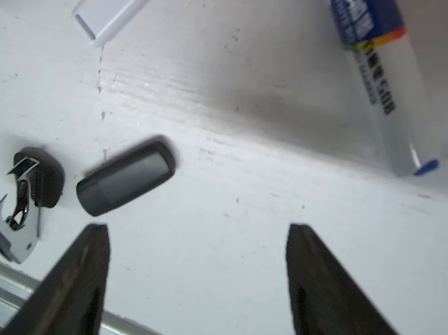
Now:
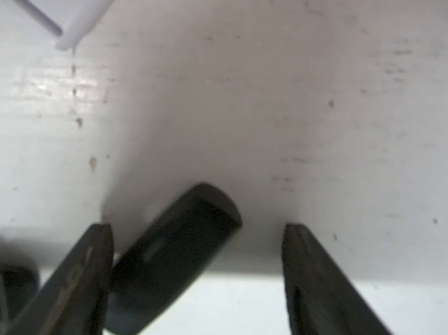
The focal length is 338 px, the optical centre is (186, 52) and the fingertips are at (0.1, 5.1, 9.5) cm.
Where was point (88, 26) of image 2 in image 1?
[110, 36]
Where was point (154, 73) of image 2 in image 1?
[141, 70]
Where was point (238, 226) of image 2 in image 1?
[177, 166]
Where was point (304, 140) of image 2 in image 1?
[220, 129]
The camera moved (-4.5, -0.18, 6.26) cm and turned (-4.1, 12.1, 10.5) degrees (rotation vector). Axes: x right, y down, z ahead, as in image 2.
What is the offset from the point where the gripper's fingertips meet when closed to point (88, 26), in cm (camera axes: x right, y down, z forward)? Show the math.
In image 1: (110, 36)
Lens distortion: small
Corrected for the turn = (110, 36) rotated by (4.1, -12.1, -10.5) degrees = (26, 32)
Shift in x = 26 - 88 = -62 px
Pixels from centre = 26 - 186 = -160 px
Depth = (focal length * move right - pixels from centre * move ahead) / shift = (338 * (-4.5) - (-160) * 6.26) / (-62) = (-1521 - (-1001.6)) / (-62) = -519.4 / (-62) = 8.4 cm
Right of the camera = (x - centre x) * depth / focal length = (88 - 186) * 8.4 / 338 = -2.4 cm
Down from the camera = (y - centre y) * depth / focal length = (26 - 52) * 8.4 / 338 = -0.6 cm
Offset = (right, down, depth) - fingertips = (-2.4, -0.6, 8.4) - (0.1, 5.1, 9.5) = (-2.5, -5.7, -1.1) cm
Between the fingers? no
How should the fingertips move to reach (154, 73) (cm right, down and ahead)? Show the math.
In image 1: (141, 70)
Lens distortion: small
Corrected for the turn = (141, 70) rotated by (4.1, -12.1, -10.5) degrees = (68, 61)
Shift in x = 68 - 154 = -86 px
Pixels from centre = 68 - 186 = -118 px
Depth = (focal length * move right - pixels from centre * move ahead) / shift = (338 * (-4.5) - (-118) * 6.26) / (-86) = (-1521 - (-738.68)) / (-86) = -782.32 / (-86) = 9.1 cm
Right of the camera = (x - centre x) * depth / focal length = (154 - 186) * 9.1 / 338 = -0.9 cm
Down from the camera = (y - centre y) * depth / focal length = (73 - 52) * 9.1 / 338 = 0.6 cm
Offset = (right, down, depth) - fingertips = (-0.9, 0.6, 9.1) - (0.1, 5.1, 9.5) = (-1.0, -4.5, -0.4) cm
Between the fingers? no
